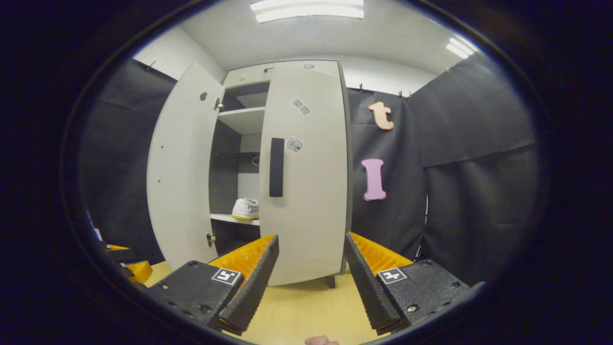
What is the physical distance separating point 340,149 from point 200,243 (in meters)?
0.589

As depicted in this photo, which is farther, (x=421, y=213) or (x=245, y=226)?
(x=421, y=213)

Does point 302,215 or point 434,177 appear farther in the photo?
point 434,177

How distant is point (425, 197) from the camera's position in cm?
89.4

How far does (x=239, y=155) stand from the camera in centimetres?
74.2

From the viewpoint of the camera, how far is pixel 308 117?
438 mm

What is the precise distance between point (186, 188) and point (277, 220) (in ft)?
1.007

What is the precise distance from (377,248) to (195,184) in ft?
1.721

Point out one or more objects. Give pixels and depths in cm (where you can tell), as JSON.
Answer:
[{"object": "white ceiling light panels", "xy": [307, 9]}, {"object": "pale grey cabinet door", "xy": [304, 168], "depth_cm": 43.0}]

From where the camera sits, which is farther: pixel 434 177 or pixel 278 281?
pixel 434 177

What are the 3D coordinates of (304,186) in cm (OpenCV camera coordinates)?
(-0.8, 3.1, 42.9)

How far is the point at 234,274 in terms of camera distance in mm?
64

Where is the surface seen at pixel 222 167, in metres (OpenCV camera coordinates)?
(-0.367, -0.044, 0.588)

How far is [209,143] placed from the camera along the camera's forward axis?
18.82 inches

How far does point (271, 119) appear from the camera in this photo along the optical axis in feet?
1.367

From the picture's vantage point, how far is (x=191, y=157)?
384 millimetres

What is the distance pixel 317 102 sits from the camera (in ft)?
1.470

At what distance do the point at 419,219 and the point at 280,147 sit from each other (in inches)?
44.93
